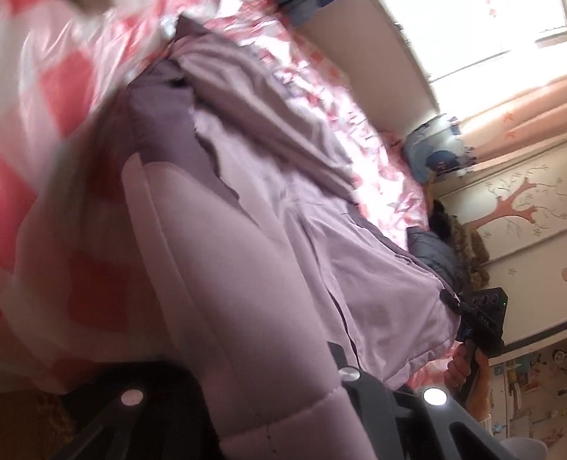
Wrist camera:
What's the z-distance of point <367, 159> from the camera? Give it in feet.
roughly 3.7 feet
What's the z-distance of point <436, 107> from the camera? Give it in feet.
roughly 4.4 feet
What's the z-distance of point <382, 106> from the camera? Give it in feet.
roughly 4.6 feet
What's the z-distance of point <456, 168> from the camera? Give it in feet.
roughly 5.4 feet
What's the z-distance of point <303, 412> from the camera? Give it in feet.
roughly 0.2 feet
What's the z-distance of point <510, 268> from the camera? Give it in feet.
roughly 4.7 feet
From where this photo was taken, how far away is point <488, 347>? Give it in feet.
roughly 1.3 feet
